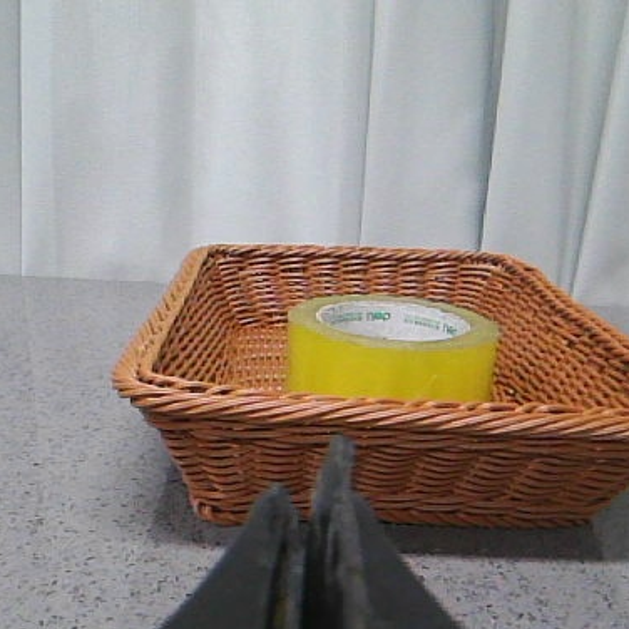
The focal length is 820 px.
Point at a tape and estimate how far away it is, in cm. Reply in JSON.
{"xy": [373, 347], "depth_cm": 38.7}
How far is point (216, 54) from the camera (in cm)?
72.5
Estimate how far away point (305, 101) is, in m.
0.74
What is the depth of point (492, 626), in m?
0.29
